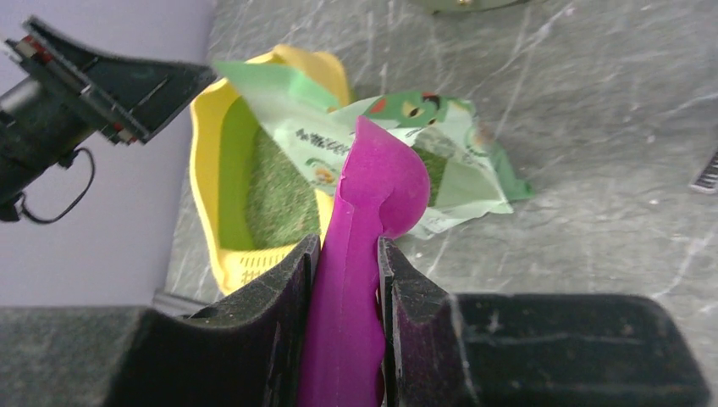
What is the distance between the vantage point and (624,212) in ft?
1.27

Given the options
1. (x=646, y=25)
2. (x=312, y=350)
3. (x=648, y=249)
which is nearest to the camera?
(x=312, y=350)

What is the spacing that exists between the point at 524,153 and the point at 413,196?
324 millimetres

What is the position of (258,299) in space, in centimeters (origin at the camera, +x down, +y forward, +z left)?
(2.4, 8.8, 2.6)

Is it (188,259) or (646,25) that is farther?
(188,259)

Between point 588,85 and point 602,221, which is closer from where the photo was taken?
point 602,221

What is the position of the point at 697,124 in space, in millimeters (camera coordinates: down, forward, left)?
(-79, 369, -337)

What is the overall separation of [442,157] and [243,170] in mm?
419

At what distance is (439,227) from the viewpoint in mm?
416

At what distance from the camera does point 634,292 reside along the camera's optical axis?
37.1 centimetres

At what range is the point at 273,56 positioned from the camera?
511mm

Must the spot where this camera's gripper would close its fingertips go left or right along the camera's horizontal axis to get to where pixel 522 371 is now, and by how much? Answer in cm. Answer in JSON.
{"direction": "right", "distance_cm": 2.0}

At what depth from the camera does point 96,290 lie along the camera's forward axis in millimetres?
707

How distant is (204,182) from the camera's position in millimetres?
584

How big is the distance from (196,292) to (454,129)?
24.05 inches

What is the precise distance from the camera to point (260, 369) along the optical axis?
0.07 m

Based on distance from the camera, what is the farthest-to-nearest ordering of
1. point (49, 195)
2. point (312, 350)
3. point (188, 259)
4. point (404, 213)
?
point (188, 259) → point (49, 195) → point (404, 213) → point (312, 350)

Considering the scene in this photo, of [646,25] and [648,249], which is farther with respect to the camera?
[646,25]

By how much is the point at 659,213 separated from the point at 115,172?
0.88 metres

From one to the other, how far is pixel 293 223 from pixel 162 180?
404 millimetres

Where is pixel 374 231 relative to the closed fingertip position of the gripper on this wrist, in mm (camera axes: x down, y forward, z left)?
(-6, 1, -9)

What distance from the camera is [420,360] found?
0.199ft

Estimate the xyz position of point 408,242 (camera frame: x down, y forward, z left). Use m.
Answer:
(0.057, 0.513, -0.060)

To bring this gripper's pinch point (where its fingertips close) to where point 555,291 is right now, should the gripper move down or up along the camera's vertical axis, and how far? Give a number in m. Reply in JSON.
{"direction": "down", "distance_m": 0.081}

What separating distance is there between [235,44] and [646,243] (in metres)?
0.83

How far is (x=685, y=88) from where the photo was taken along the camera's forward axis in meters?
0.38

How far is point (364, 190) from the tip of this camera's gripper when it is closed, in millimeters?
34
